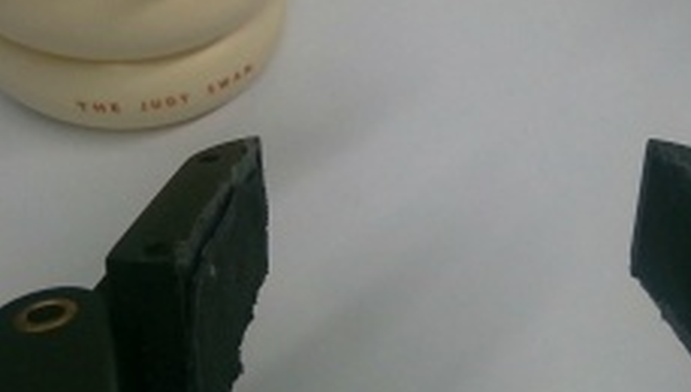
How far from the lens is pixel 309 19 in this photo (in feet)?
0.82

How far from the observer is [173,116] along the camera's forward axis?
206 mm

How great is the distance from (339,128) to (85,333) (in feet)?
0.55

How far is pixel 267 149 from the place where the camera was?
0.722ft

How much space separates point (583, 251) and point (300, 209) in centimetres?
9.6

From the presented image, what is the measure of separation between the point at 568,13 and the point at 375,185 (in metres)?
0.13

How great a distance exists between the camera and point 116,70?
186 millimetres

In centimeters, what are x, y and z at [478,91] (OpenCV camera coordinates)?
(5.1, -4.0, 24.6)

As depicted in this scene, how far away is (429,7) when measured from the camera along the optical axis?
26.4 cm

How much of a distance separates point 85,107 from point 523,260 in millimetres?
142

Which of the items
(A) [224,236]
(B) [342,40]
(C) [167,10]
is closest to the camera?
(A) [224,236]

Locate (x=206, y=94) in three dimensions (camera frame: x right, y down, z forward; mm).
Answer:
(-42, -31, 204)

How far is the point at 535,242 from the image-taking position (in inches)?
8.53

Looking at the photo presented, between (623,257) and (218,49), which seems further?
(623,257)

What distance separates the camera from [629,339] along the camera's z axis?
0.20 m

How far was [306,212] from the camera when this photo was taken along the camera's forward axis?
0.691 feet

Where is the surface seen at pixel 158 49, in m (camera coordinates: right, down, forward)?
(-0.051, -0.040, 0.180)

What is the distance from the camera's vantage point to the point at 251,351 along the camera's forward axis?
0.616 ft

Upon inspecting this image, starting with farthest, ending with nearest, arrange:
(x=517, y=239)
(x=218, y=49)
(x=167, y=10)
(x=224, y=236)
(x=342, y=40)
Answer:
(x=342, y=40), (x=517, y=239), (x=218, y=49), (x=167, y=10), (x=224, y=236)

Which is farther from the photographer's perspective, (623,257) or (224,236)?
(623,257)

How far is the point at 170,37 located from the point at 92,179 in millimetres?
56

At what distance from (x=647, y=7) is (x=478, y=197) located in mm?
142
